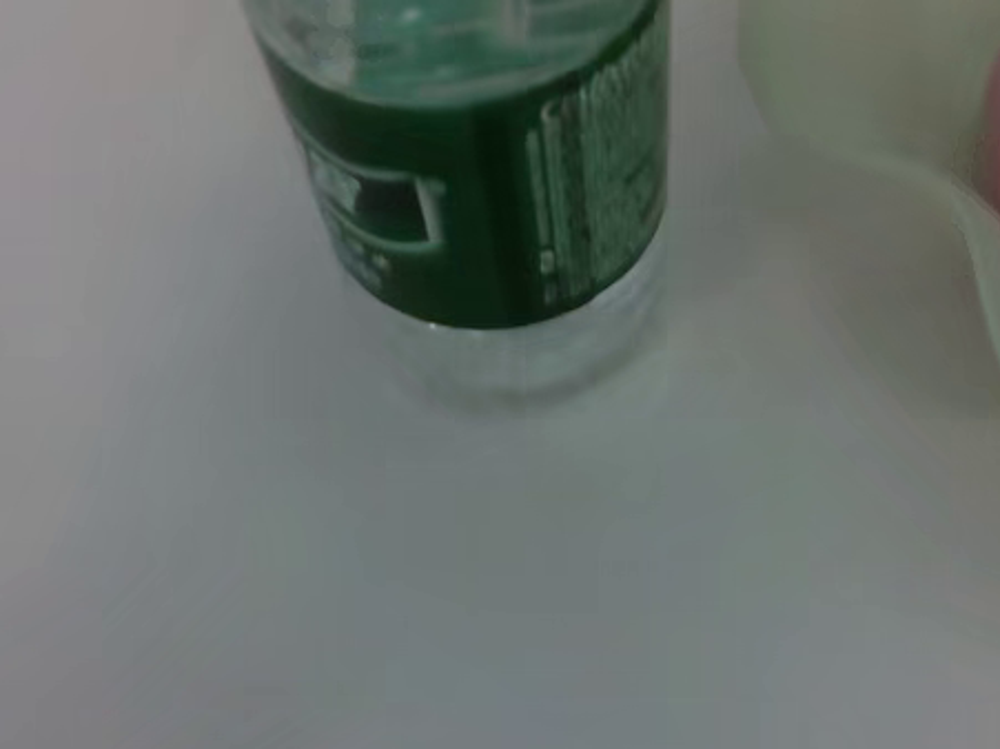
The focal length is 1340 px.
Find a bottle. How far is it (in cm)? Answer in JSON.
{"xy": [482, 178], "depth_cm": 18.8}
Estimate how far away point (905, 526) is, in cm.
23.5
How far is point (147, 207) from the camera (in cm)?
27.5
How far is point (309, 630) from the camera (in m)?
0.235
